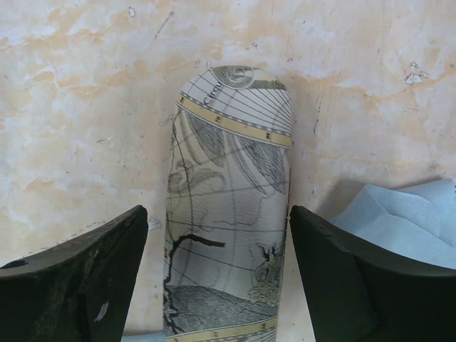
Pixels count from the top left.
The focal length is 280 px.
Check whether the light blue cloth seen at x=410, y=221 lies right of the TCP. Yes.
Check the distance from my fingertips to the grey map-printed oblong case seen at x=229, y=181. 2.8 cm from the fingertips.
